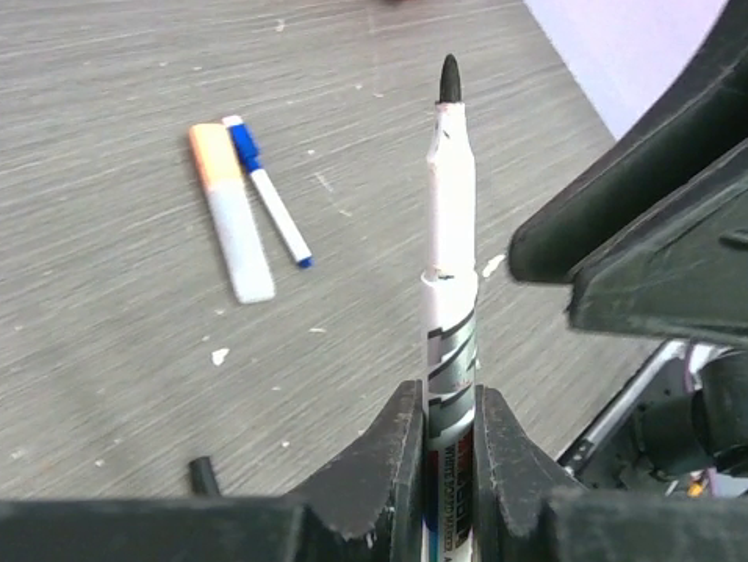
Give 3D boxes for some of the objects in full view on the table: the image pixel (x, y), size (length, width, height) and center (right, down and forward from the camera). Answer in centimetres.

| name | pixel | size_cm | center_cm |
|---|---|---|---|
| white and orange tube | [213, 149] | [11.5, 2.2, 1.8] | [-8.8, -4.0, 39.4] |

